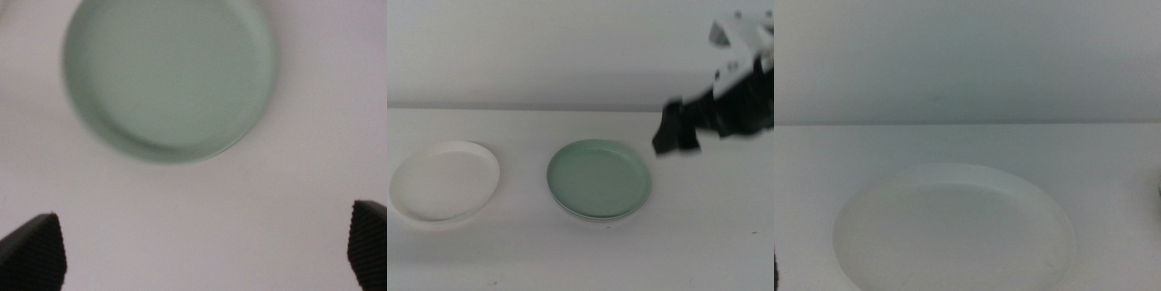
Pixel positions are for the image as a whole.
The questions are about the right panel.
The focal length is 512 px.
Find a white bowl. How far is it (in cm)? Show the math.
Pixel: (953, 236)
Edge pixels: (833, 239), (1074, 239)
Apparent size = 1074 - 833 = 241 px
Physical size ≈ 18.6 cm
Depth = focal length × physical size / apparent size = 512 × 18.6 / 241 = 39.5 cm
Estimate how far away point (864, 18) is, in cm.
59.3
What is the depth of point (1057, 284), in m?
0.358
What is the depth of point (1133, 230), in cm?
43.0
